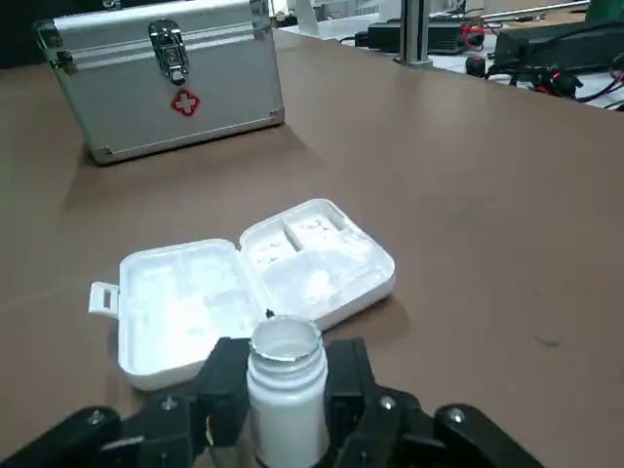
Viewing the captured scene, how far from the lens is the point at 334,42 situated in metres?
1.07

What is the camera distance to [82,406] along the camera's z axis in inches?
7.52

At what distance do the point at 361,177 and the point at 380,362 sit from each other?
211mm

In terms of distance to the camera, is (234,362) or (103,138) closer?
(234,362)

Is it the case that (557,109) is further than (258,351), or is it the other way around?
(557,109)

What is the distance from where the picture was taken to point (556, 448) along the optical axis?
151 mm

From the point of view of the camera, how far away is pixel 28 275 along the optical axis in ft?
0.96

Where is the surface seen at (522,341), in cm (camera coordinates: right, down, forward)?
(10.7, 5.4, 19.4)

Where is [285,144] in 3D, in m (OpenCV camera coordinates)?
(-0.037, -0.114, 0.461)

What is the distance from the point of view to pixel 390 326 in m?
0.21

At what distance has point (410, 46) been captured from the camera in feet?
2.34

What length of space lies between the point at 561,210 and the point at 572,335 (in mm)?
130

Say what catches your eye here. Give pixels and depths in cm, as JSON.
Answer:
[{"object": "small white medicine bottle", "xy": [284, 391], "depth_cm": 11.6}, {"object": "white medicine box", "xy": [249, 284], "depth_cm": 23.4}]

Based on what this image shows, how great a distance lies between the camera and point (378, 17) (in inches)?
55.25

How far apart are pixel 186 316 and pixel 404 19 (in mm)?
701

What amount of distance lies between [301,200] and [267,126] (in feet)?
0.71

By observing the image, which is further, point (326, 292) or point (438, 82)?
point (438, 82)

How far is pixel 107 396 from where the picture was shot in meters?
0.19
